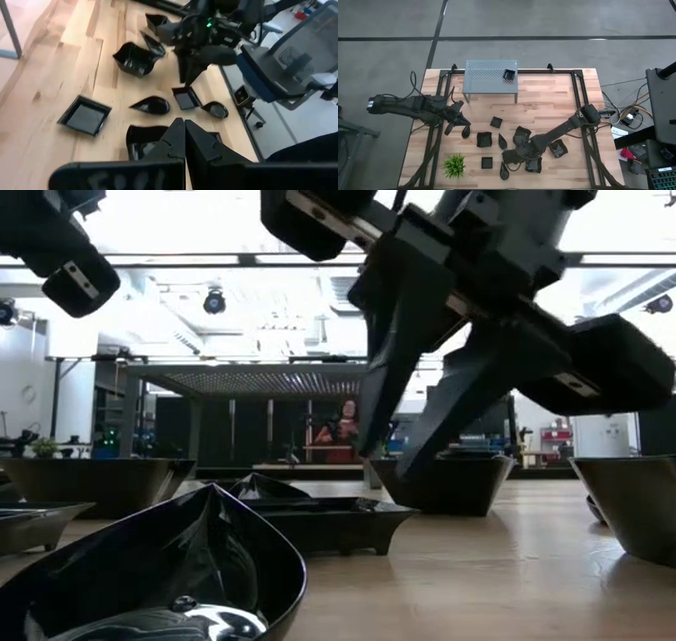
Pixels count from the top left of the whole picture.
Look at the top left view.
With respect to the gripper tips, the lateral displacement of the square plate located at (84, 115) is 0.16 meters to the left.
The sideways correction needed to align the end effector with the teardrop plate located at (152, 105) is 0.05 meters to the left.
The scene depth at the square plate located at (84, 115) is 0.29 meters.
Looking down the gripper's axis, the fingertips are behind the teardrop plate located at (152, 105) by 0.23 meters.
